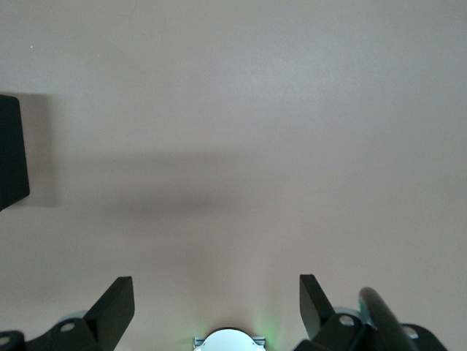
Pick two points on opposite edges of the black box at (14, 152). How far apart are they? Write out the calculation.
True span ≈ 22.0 cm
Edge pixels: (14, 97), (14, 202)
Apparent span = 202 - 97 = 105 px
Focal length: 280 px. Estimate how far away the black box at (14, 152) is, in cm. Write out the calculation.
Depth = focal length × true span / apparent span = 280 × 22.0 / 105 = 58.7 cm
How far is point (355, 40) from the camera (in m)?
0.56
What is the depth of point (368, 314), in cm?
12.9
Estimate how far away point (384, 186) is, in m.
0.62
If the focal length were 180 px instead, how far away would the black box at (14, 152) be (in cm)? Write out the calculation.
Depth = focal length × true span / apparent span = 180 × 22.0 / 105 = 37.7 cm
